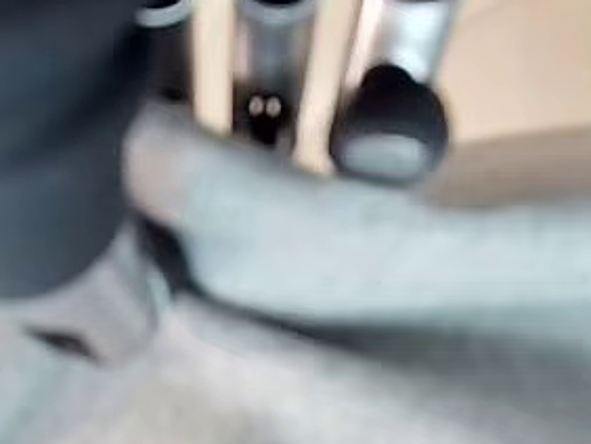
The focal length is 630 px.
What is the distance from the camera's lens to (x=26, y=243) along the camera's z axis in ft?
0.254

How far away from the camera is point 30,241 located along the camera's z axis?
7.8cm

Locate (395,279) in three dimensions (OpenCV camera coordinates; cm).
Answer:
(2.0, 1.2, 13.8)

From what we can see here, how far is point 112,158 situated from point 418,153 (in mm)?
54

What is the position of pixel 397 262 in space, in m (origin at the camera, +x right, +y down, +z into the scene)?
(0.020, 0.009, 0.136)

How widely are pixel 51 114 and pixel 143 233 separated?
46 mm

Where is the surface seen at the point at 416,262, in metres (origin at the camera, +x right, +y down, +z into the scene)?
(0.024, 0.009, 0.137)

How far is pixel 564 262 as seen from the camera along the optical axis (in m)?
0.145

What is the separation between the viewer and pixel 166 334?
138mm

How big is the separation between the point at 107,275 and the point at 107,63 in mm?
33

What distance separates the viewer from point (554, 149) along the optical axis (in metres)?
0.161

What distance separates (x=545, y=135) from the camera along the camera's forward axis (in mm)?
168

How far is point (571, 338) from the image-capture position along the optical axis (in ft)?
0.514

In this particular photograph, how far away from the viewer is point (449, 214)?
0.137m

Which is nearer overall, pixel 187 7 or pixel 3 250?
pixel 3 250

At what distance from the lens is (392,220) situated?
0.433 ft

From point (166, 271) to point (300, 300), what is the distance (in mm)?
30

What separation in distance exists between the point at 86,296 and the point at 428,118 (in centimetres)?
6.2

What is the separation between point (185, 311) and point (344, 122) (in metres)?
0.057
